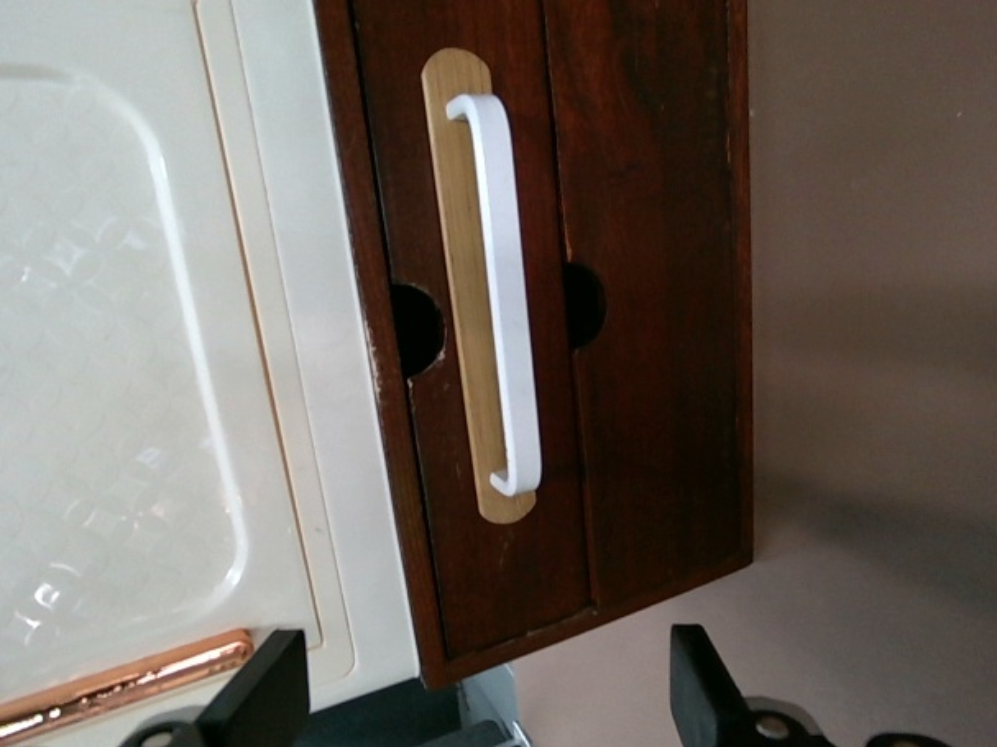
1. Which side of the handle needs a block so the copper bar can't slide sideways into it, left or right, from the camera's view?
Left.
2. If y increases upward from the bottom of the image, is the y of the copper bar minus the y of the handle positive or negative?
Negative.
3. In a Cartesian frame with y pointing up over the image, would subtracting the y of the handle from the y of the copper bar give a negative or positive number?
Negative.
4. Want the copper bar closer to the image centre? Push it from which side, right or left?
Left.
